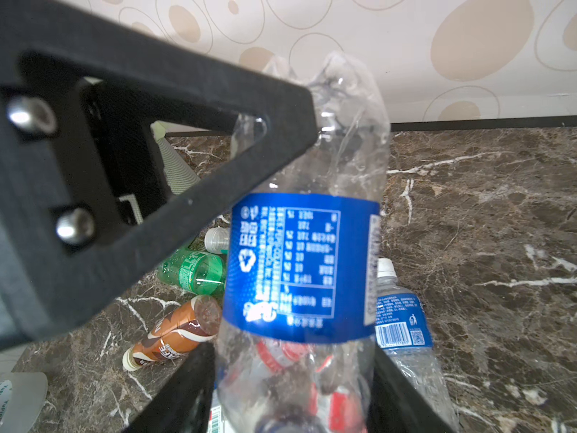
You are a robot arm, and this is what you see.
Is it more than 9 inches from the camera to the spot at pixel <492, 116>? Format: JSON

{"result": true}

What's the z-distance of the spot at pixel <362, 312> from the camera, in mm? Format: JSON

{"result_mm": 70}

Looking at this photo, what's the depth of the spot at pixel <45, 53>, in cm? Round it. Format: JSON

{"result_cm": 4}

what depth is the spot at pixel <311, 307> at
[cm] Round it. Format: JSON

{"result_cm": 7}

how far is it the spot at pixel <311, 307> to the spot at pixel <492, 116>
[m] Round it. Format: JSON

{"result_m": 0.48}

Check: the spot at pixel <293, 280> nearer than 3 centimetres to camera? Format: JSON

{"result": false}

